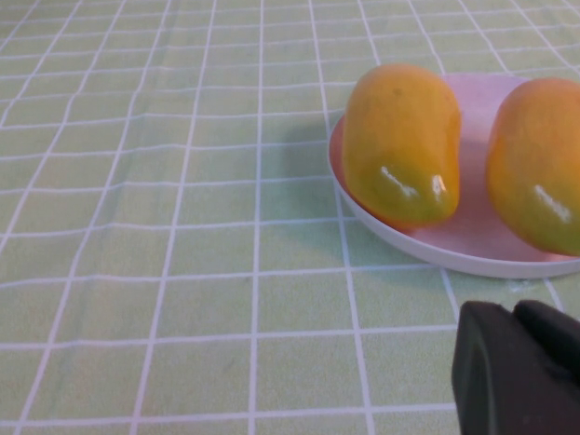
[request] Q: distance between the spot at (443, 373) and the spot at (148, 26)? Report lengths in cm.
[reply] I'd say 43.5 cm.
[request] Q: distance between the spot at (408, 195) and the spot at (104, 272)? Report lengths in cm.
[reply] I'd say 16.2 cm.
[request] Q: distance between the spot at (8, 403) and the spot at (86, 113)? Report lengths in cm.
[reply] I'd say 24.1 cm.
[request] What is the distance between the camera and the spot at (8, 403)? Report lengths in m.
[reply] The depth is 0.242 m.
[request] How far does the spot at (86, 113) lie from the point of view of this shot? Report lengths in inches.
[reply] It's about 16.6 in away.
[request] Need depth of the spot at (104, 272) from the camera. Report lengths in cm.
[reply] Roughly 29.7 cm from the viewpoint.
